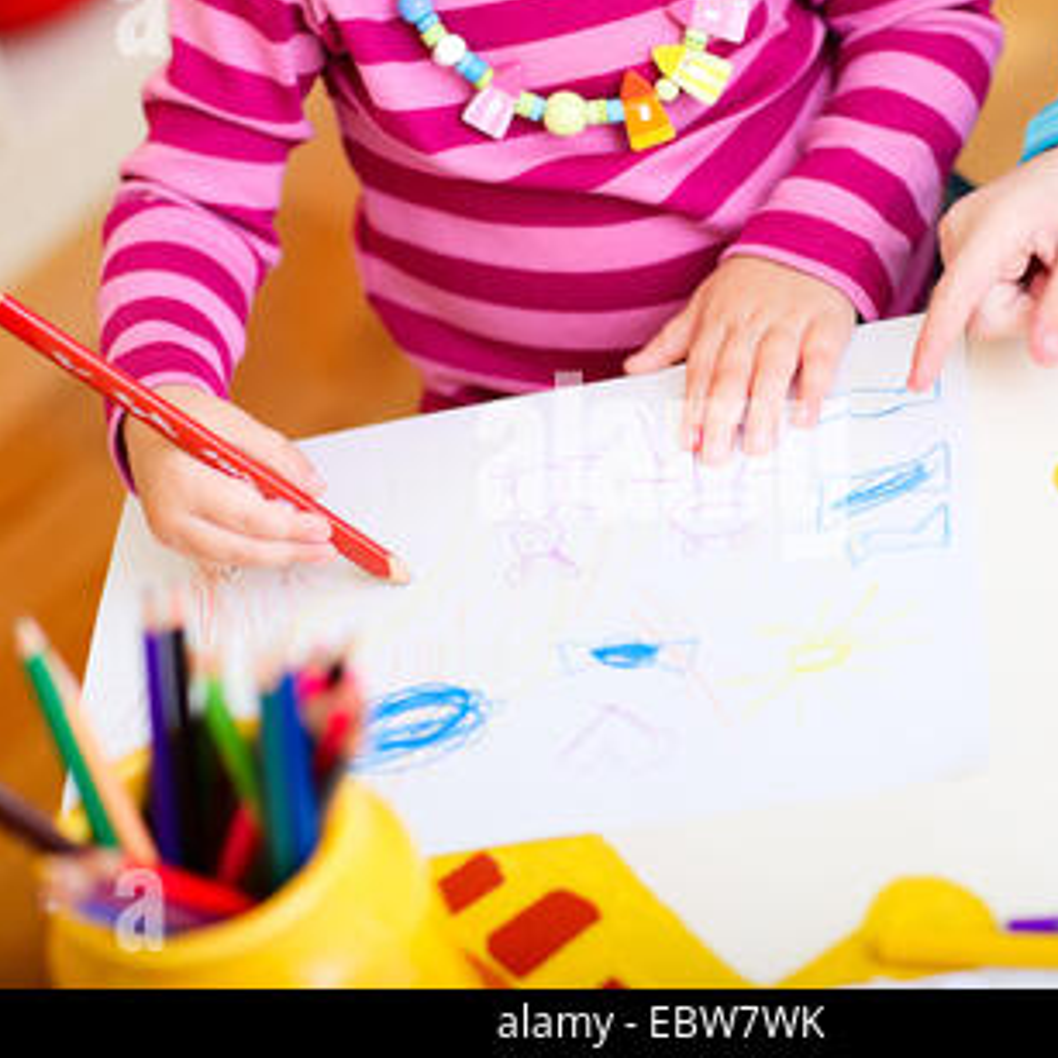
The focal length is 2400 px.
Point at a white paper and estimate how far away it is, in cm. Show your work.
Location: (625, 604)
Edge pixels: (94, 646), (970, 584)
Apparent size = √((970 - 94)² + (646 - 584)²) = 878 px
Real size ≈ 29.3 cm
Depth = focal length × real size / apparent size = 2400 × 29.3 / 878 = 80.1 cm
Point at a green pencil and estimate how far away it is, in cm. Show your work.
Location: (63, 732)
Edge pixels: (18, 622), (108, 846)
Apparent size = √((108 - 18)² + (846 - 622)²) = 241 px
Real size ≈ 5.6 cm
Depth = focal length × real size / apparent size = 2400 × 5.6 / 241 = 55.8 cm
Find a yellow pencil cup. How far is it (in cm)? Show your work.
Location: (291, 928)
Edge pixels: (49, 956), (439, 901)
Apparent size = √((439 - 49)² + (956 - 901)²) = 394 px
Real size ≈ 9.5 cm
Depth = focal length × real size / apparent size = 2400 × 9.5 / 394 = 57.9 cm
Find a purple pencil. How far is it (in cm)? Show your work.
Location: (163, 742)
Edge pixels: (149, 601), (174, 863)
Apparent size = √((174 - 149)² + (863 - 601)²) = 263 px
Real size ≈ 6.5 cm
Depth = focal length × real size / apparent size = 2400 × 6.5 / 263 = 59.3 cm
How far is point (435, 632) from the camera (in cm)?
81.4
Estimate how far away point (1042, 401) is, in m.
0.837
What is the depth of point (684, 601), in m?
0.801
